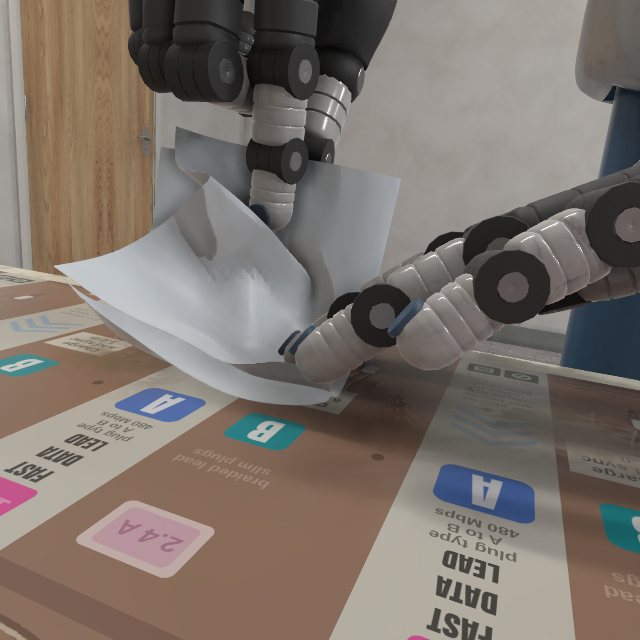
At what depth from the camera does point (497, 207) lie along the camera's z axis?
3111 millimetres

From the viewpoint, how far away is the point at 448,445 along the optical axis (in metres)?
0.161

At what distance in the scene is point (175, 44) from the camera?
0.204m

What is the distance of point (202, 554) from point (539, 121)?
333.0 cm

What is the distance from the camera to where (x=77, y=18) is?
2.243 m

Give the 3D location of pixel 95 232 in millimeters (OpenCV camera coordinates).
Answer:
(-1108, -432, 2536)

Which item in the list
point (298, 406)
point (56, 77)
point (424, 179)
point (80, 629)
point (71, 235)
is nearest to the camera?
point (80, 629)

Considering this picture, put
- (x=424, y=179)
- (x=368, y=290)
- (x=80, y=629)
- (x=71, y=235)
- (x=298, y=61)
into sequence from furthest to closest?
(x=424, y=179)
(x=71, y=235)
(x=298, y=61)
(x=368, y=290)
(x=80, y=629)

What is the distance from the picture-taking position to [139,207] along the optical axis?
9.161 ft

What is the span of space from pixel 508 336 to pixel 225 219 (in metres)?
3.249

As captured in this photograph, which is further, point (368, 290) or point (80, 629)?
point (368, 290)

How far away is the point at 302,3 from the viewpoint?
0.653 ft

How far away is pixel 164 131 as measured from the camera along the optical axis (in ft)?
9.426

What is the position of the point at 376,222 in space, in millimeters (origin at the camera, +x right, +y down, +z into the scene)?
(25, -44, 230)

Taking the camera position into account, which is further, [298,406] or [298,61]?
[298,61]

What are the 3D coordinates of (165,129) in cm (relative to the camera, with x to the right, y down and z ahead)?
(-86.5, -106.7, 287.8)

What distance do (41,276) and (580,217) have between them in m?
0.353

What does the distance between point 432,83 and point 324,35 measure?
3.209 m

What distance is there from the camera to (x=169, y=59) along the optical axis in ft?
0.669

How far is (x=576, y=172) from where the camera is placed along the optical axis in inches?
115.03

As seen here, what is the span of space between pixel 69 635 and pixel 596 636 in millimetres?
91

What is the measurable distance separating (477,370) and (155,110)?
9.661ft

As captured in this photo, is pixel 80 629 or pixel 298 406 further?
pixel 298 406
